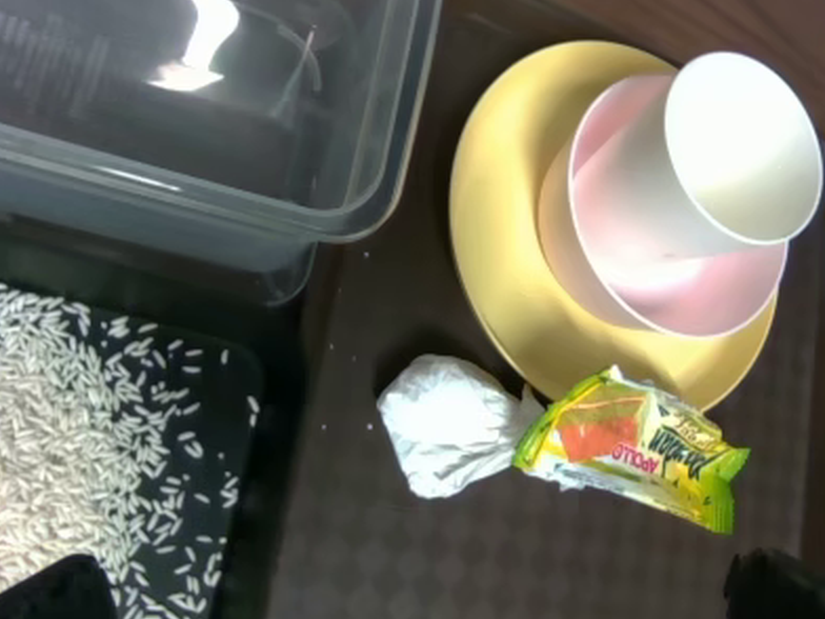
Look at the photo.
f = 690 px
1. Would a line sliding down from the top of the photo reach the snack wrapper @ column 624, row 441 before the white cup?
No.
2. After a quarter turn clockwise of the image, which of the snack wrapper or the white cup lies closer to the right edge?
The white cup.
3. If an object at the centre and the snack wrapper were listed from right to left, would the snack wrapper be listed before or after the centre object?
Before.
